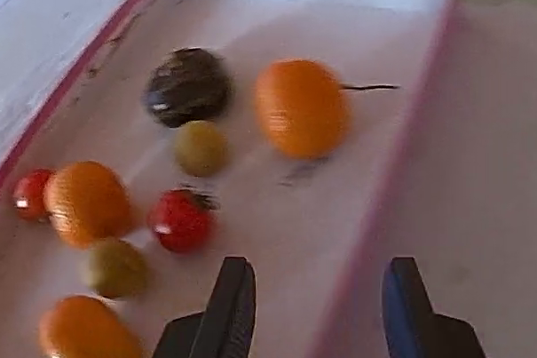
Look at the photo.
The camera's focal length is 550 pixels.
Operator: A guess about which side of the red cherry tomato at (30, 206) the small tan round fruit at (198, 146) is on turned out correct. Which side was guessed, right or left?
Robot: right
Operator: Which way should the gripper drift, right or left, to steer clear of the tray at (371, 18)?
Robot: left
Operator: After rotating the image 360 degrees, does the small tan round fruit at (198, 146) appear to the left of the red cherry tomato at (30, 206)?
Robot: no
